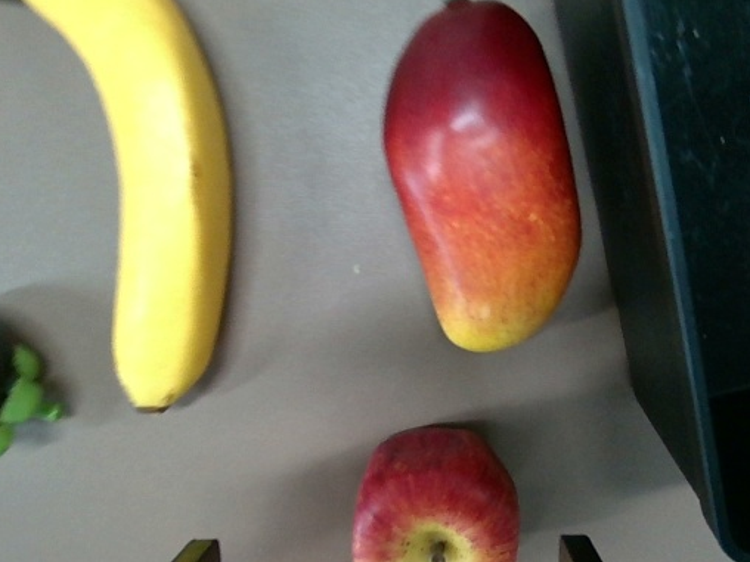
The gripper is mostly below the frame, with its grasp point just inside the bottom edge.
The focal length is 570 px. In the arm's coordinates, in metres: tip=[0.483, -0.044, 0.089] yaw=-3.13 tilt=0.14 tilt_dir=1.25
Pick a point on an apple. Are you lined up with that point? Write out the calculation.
Apple: pixel (436, 519)
Spot straight below the gripper: (406, 481)
Error right in the image: about 0.010 m
Error up in the image: about -0.011 m
Image right, in the arm's axes = (cos(yaw), sin(yaw)) = (cos(-3.13), sin(-3.13)) = (-1.000, -0.012)
Image up, in the arm's axes = (-sin(yaw), cos(yaw)) = (0.012, -1.000)
Move = error right * image right + error up * image up = 0.010 * (-1.000, -0.012) + (-0.011) * (0.012, -1.000) = (-0.010, 0.011) m
Target = tip + move = (0.483, -0.044) + (-0.010, 0.011) = (0.473, -0.033) m
Length of the move = sqrt((-0.010)^2 + 0.011^2) = 0.015 m
Lined up (within 0.02 m)? 0.015 < 0.02, so yes
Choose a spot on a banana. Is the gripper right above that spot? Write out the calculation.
Banana: pixel (127, 31)
Spot straight below the gripper: (406, 481)
Error right in the image: about -0.095 m
Error up in the image: about 0.158 m
Image right, in the arm's axes = (cos(yaw), sin(yaw)) = (cos(-3.13), sin(-3.13)) = (-1.000, -0.012)
Image up, in the arm's axes = (-sin(yaw), cos(yaw)) = (0.012, -1.000)
Move = error right * image right + error up * image up = -0.095 * (-1.000, -0.012) + 0.158 * (0.012, -1.000) = (0.097, -0.157) m
Target = tip + move = (0.483, -0.044) + (0.097, -0.157) = (0.580, -0.201) m
Length of the move = sqrt(0.097^2 + (-0.157)^2) = 0.185 m
Lined up (within 0.02 m)? 0.185 >= 0.02, so no
